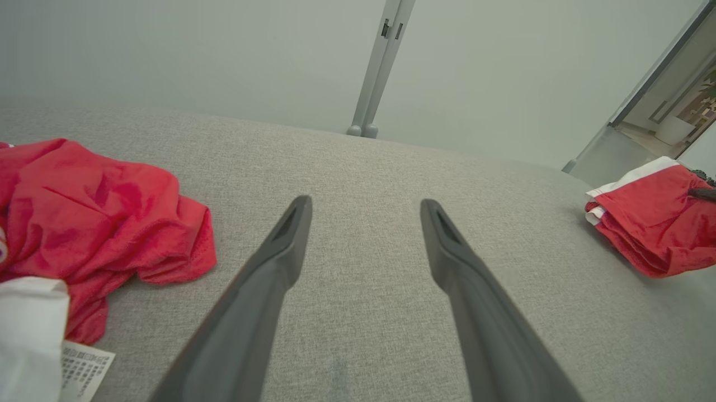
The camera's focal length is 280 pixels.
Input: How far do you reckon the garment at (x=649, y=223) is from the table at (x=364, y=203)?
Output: ~0.368 meters.
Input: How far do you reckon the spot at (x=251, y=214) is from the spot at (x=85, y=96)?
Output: ~0.570 meters.
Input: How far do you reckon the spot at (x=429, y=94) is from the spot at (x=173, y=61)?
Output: ~0.575 meters.
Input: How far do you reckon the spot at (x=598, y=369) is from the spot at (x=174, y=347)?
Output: ~0.306 meters.
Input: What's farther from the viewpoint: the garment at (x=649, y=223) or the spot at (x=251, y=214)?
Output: The garment at (x=649, y=223).
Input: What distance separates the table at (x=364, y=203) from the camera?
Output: ~0.272 meters.
